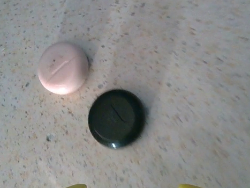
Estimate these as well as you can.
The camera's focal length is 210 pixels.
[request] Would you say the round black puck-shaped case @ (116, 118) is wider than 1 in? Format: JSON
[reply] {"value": true}
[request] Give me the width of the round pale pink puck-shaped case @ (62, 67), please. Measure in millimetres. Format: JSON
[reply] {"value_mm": 47}
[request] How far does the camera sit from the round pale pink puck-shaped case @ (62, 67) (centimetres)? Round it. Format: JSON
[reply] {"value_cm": 19}
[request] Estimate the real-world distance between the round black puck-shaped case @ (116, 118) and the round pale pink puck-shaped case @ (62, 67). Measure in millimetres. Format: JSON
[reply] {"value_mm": 68}
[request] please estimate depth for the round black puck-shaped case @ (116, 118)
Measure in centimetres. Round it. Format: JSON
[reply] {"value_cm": 17}
